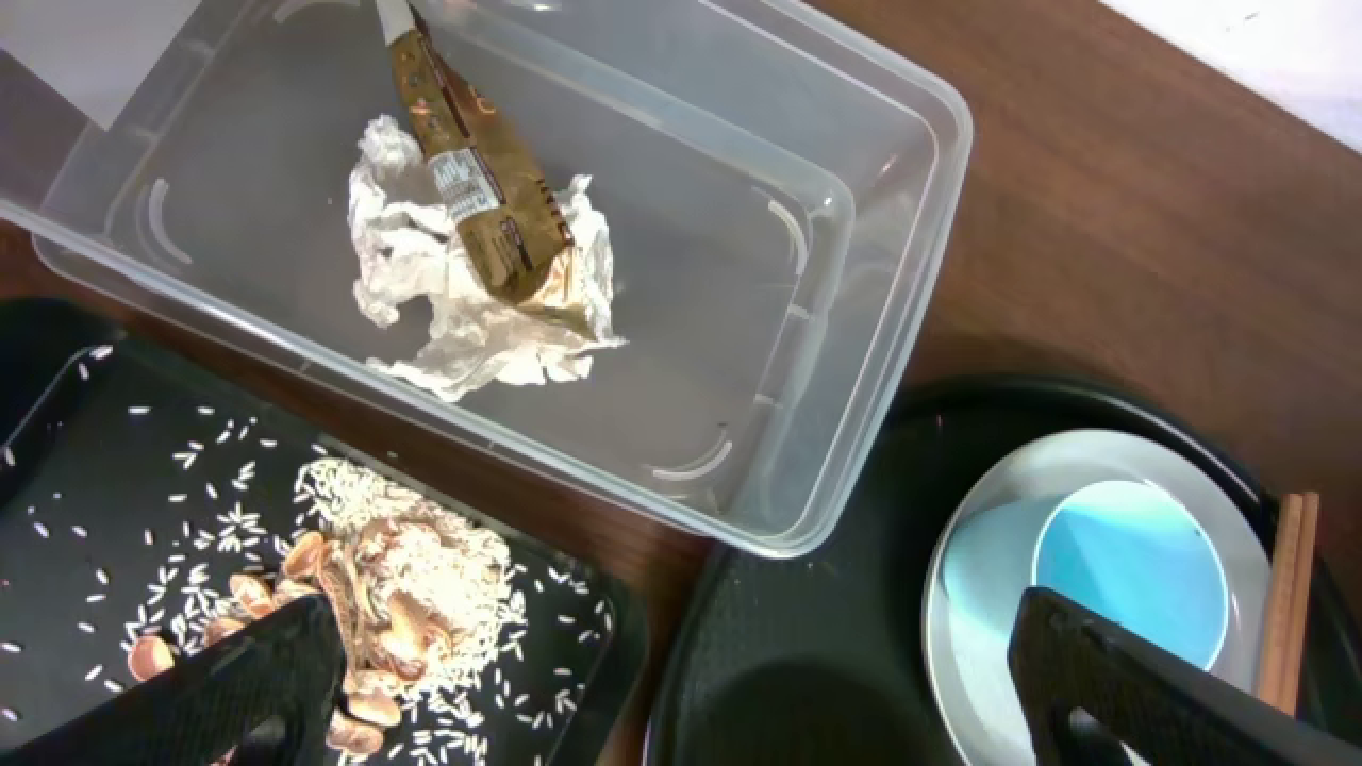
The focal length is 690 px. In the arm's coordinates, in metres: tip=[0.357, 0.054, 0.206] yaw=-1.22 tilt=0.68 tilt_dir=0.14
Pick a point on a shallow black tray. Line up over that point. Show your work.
Shallow black tray: at (796, 688)
Where the gripper would land: (597, 561)
Error right in the picture: about 0.091 m
Error up in the picture: about -0.055 m
Picture right, in the arm's axes = (cos(yaw), sin(yaw)) = (cos(-1.22), sin(-1.22)) = (0.344, -0.939)
Picture up, in the arm's axes = (-sin(yaw), cos(yaw)) = (0.939, 0.344)
Move = error right * picture right + error up * picture up = 0.091 * (0.344, -0.939) + (-0.055) * (0.939, 0.344) = (-0.020, -0.104) m
Target = tip + move = (0.357, 0.054) + (-0.020, -0.104) = (0.337, -0.050) m
Distance to move = sqrt((-0.020)^2 + (-0.104)^2) = 0.106 m
Lined up to begin with (within 0.02 m)? 0.106 >= 0.02, so no
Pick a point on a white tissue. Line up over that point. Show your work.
White tissue: at (494, 343)
Where the gripper would land: (597, 561)
Error right in the picture: about -0.044 m
Error up in the picture: about 0.083 m
Picture right, in the arm's axes = (cos(yaw), sin(yaw)) = (cos(-1.22), sin(-1.22)) = (0.344, -0.939)
Picture up, in the arm's axes = (-sin(yaw), cos(yaw)) = (0.939, 0.344)
Move = error right * picture right + error up * picture up = -0.044 * (0.344, -0.939) + 0.083 * (0.939, 0.344) = (0.063, 0.070) m
Target = tip + move = (0.357, 0.054) + (0.063, 0.070) = (0.420, 0.124) m
Distance to move = sqrt(0.063^2 + 0.070^2) = 0.094 m
Lined up to begin with (within 0.02 m)? 0.094 >= 0.02, so no
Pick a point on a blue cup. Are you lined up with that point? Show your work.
Blue cup: at (1109, 543)
Where the gripper would land: (597, 561)
Error right in the picture: about 0.206 m
Error up in the picture: about 0.010 m
Picture right, in the arm's axes = (cos(yaw), sin(yaw)) = (cos(-1.22), sin(-1.22)) = (0.344, -0.939)
Picture up, in the arm's axes = (-sin(yaw), cos(yaw)) = (0.939, 0.344)
Move = error right * picture right + error up * picture up = 0.206 * (0.344, -0.939) + 0.010 * (0.939, 0.344) = (0.080, -0.190) m
Target = tip + move = (0.357, 0.054) + (0.080, -0.190) = (0.437, -0.136) m
Distance to move = sqrt(0.080^2 + (-0.190)^2) = 0.206 m
Lined up (within 0.02 m)? 0.206 >= 0.02, so no
